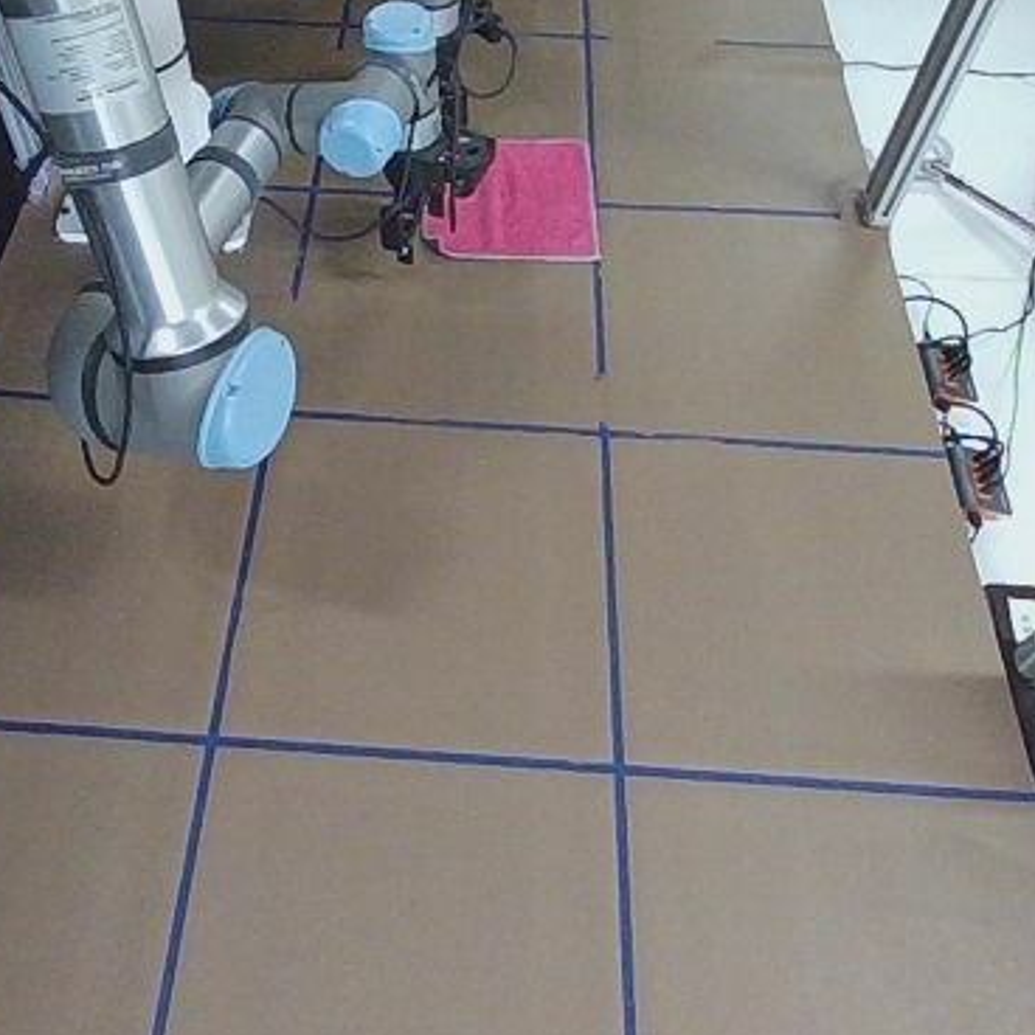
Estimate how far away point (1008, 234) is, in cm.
157.4
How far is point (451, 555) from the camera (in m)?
1.14
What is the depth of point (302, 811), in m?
0.98
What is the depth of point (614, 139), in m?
1.55
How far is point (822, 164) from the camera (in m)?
1.50
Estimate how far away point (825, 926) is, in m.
0.92
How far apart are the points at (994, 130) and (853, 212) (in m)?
0.49
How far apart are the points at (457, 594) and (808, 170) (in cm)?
86.5
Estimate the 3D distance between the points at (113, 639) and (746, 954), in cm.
67.3
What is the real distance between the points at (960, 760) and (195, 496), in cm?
83.7
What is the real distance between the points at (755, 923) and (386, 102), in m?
0.85
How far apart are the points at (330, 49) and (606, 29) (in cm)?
45.4
